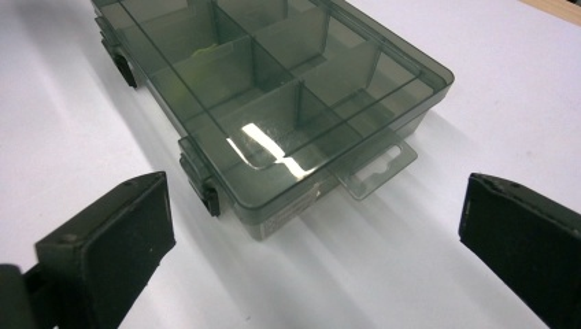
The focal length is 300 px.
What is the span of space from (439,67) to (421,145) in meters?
0.05

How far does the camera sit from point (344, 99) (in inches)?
8.08

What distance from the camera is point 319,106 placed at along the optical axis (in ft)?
0.50

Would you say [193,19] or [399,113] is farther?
[193,19]

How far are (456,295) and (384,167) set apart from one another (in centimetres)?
7.1

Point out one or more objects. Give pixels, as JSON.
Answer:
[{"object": "box", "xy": [274, 89]}]

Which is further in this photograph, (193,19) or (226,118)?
(193,19)

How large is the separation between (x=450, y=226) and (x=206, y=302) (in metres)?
0.13

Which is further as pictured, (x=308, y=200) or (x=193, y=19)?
(x=193, y=19)

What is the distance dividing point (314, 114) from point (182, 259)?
0.332 feet

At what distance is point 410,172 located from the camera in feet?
0.59

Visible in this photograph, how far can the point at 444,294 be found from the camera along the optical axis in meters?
0.14

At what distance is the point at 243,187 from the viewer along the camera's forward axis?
120 mm

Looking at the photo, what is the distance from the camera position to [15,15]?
0.25 m

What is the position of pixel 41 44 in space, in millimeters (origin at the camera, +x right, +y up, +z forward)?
(-197, 95, 235)

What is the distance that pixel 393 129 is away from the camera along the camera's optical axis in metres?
0.15

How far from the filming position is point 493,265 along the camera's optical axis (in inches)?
3.16

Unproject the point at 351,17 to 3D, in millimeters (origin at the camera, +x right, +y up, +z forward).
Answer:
(40, 95, 193)
